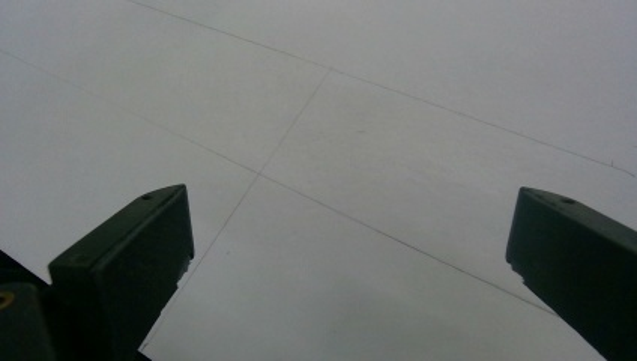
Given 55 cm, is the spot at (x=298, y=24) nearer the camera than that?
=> yep
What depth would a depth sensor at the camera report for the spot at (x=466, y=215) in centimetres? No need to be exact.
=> The spot at (x=466, y=215) sits about 18 cm away.
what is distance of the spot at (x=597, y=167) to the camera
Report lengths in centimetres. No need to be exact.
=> Somewhere near 18 cm.
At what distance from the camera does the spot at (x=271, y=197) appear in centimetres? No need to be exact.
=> That's 19 cm.
